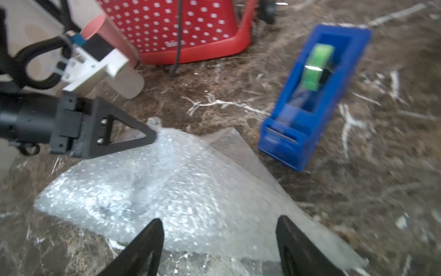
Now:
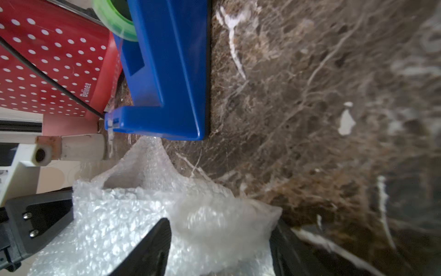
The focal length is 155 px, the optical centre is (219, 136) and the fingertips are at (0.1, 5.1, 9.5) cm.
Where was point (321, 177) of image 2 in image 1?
[376, 240]
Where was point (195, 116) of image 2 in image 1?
[306, 156]
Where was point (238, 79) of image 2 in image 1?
[341, 154]
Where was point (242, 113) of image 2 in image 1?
[335, 175]
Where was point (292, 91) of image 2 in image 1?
[376, 187]
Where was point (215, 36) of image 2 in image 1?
[333, 116]
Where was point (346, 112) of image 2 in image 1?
[402, 217]
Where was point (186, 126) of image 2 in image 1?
[297, 158]
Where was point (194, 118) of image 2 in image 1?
[305, 157]
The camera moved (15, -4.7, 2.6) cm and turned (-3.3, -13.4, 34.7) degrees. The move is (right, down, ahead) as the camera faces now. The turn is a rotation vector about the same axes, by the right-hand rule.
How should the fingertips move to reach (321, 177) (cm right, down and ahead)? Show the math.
Same point in image 1: (376, 240)
Lens distortion: small
With the camera's turn undone = (376, 240) rotated by (3.3, 13.4, -34.7) degrees = (516, 107)
Disparity in x = 516 - 321 = 195 px
Pixels from centre = 516 - 219 = 297 px
Depth = (focal length * move right - pixels from centre * move ahead) / disparity = (155 * 15 - 297 * 2.6) / 195 = (2325 - 772.2) / 195 = 1552.8 / 195 = 8.0 cm
Right of the camera = (x - centre x) * depth / focal length = (321 - 219) * 8.0 / 155 = 5.3 cm
Down from the camera = (y - centre y) * depth / focal length = (177 - 136) * 8.0 / 155 = 2.1 cm
Offset = (right, down, depth) - fingertips = (5.3, 2.1, 8.0) - (0.1, 5.1, 9.5) = (5.2, -3.0, -1.5) cm
Would the fingertips close on that exact spot? no
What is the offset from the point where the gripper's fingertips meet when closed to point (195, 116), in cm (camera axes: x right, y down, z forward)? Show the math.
Same point in image 1: (306, 156)
Lens distortion: small
With the camera's turn undone = (306, 156) rotated by (3.3, 13.4, -34.7) degrees = (352, 75)
Disparity in x = 352 - 195 = 157 px
Pixels from centre = 352 - 219 = 133 px
Depth = (focal length * move right - pixels from centre * move ahead) / disparity = (155 * 15 - 133 * 2.6) / 157 = (2325 - 345.8) / 157 = 1979.2 / 157 = 12.6 cm
Right of the camera = (x - centre x) * depth / focal length = (195 - 219) * 12.6 / 155 = -2.0 cm
Down from the camera = (y - centre y) * depth / focal length = (116 - 136) * 12.6 / 155 = -1.6 cm
Offset = (right, down, depth) - fingertips = (-2.0, -1.6, 12.6) - (0.1, 5.1, 9.5) = (-2.1, -6.7, 3.1) cm
Would the fingertips close on that exact spot? no
